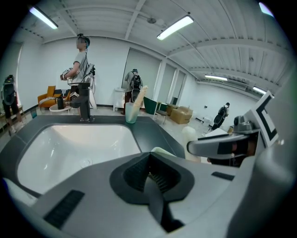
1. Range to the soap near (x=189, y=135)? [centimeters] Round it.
12
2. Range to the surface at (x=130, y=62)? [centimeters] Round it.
220
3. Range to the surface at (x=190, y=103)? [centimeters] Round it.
431
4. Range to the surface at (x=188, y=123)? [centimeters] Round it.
282
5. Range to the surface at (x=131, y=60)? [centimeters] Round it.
219
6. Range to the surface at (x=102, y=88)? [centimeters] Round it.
213
